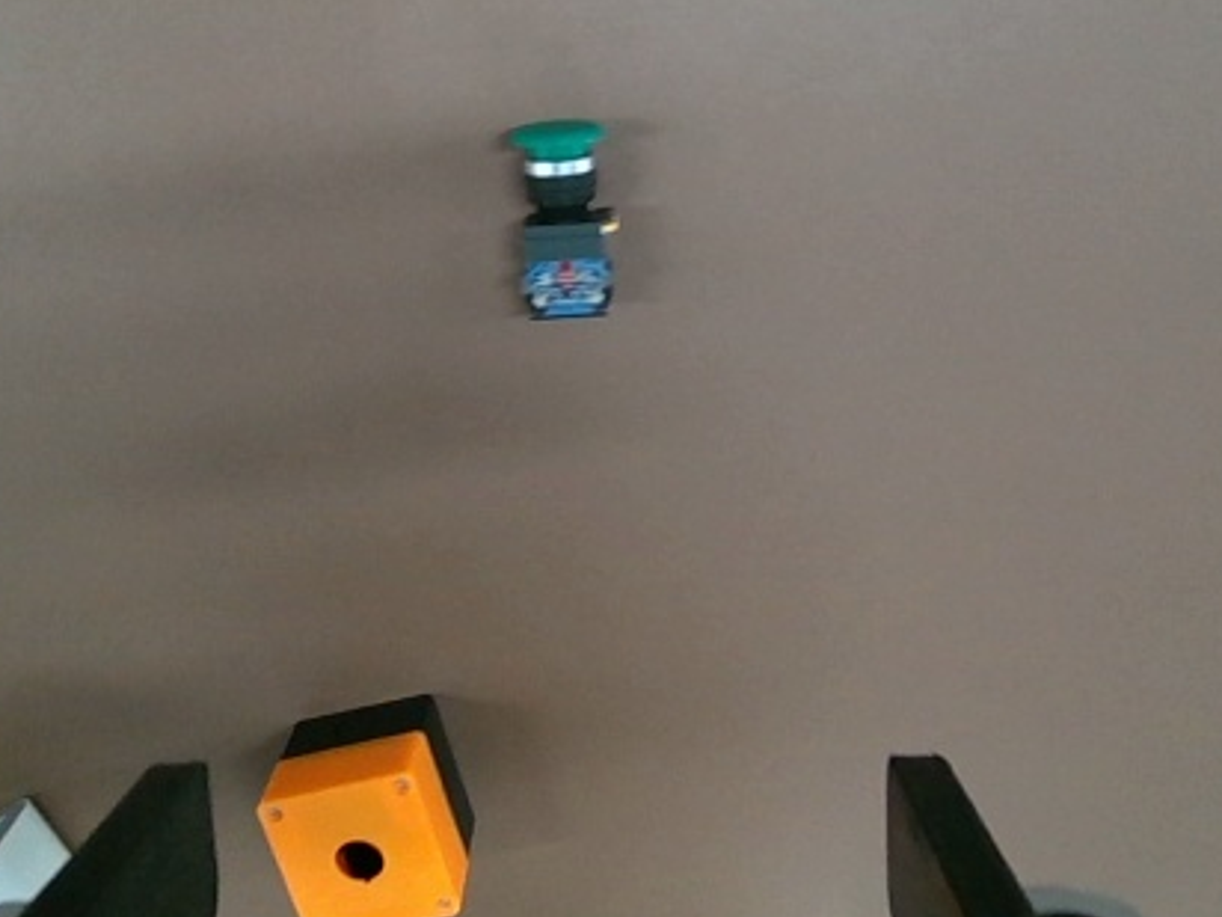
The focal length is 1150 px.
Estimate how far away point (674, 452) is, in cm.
52.4
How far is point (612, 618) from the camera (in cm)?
54.8
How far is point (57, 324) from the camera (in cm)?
50.6
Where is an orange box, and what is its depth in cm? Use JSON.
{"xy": [366, 814], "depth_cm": 50.3}
